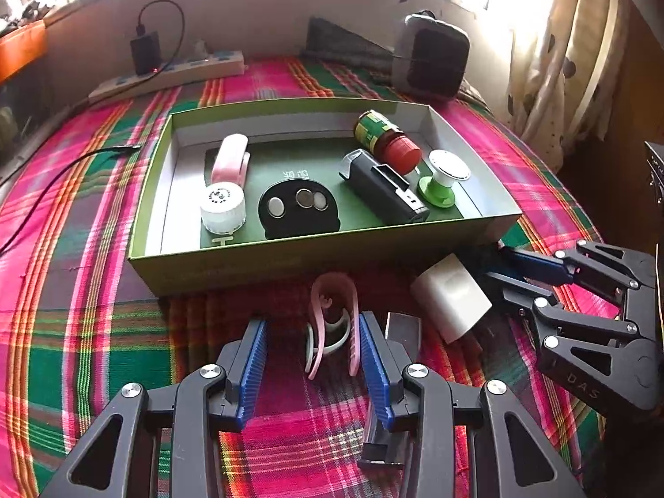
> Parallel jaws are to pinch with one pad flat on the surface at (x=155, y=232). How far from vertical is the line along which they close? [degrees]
86°.
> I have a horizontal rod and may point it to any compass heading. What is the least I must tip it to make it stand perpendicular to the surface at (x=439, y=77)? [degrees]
4°.
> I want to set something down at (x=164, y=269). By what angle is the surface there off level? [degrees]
89°.
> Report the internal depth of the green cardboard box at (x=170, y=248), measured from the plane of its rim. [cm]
3.3cm.
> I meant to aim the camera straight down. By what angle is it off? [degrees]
37°.
